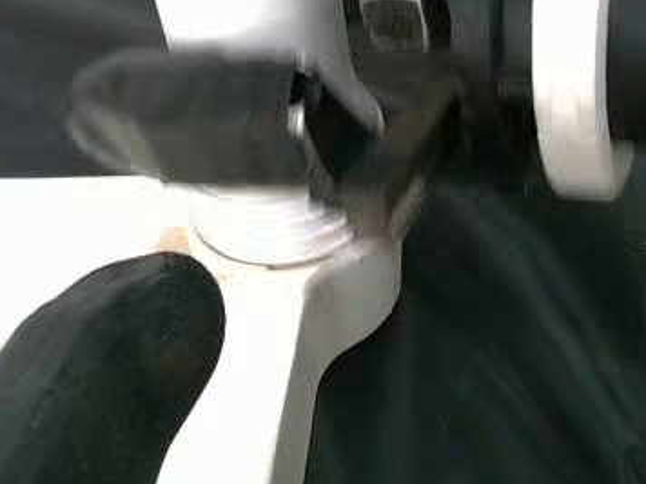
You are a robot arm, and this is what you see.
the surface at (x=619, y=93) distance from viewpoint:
110 millimeters
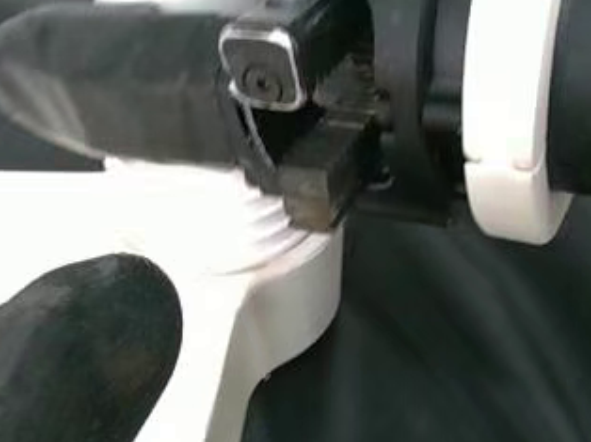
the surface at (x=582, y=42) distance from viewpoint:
94 millimeters
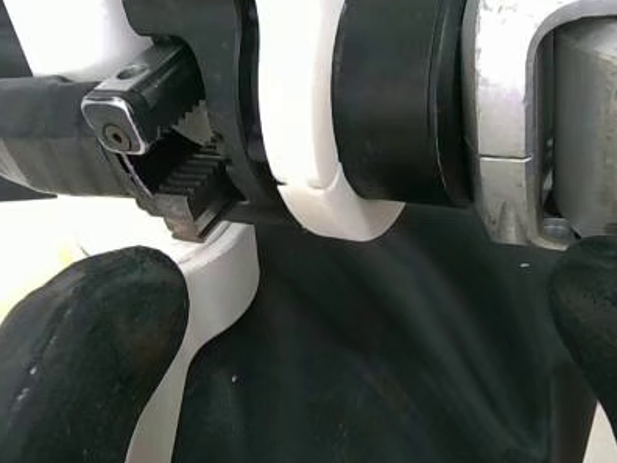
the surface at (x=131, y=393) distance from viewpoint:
80 millimeters
